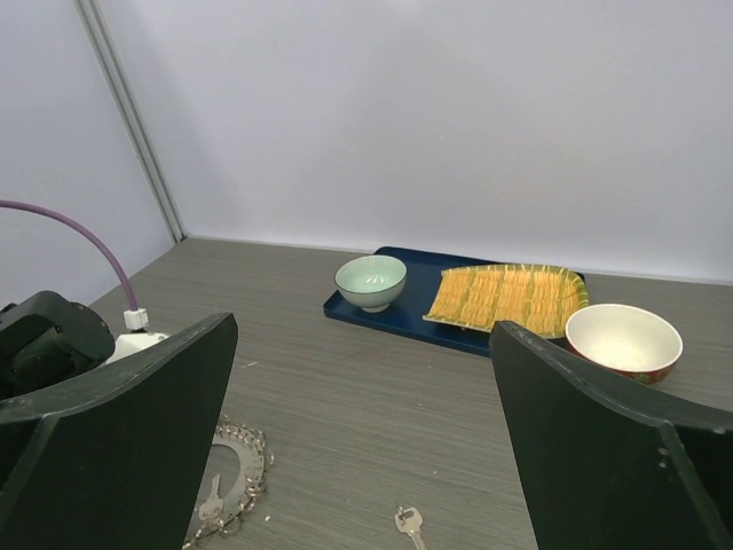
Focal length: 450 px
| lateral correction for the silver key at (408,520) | right |
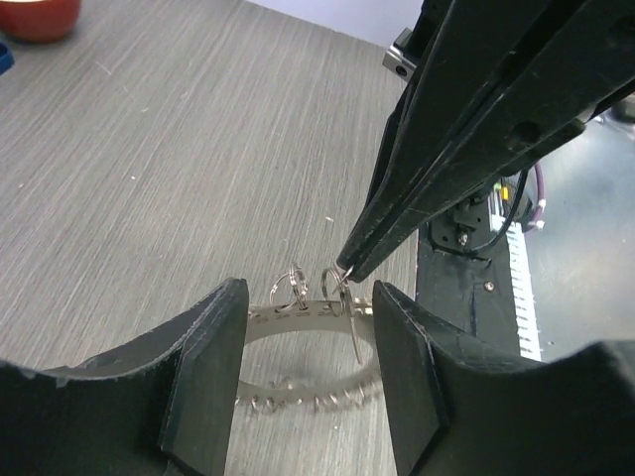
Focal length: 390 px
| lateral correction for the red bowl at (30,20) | left |
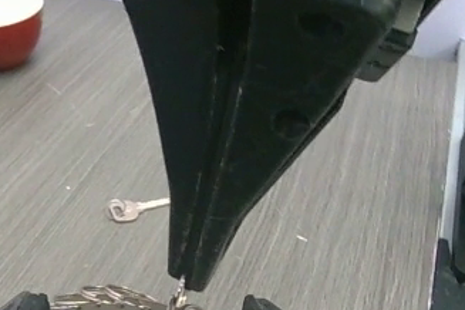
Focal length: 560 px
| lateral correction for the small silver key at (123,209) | left |
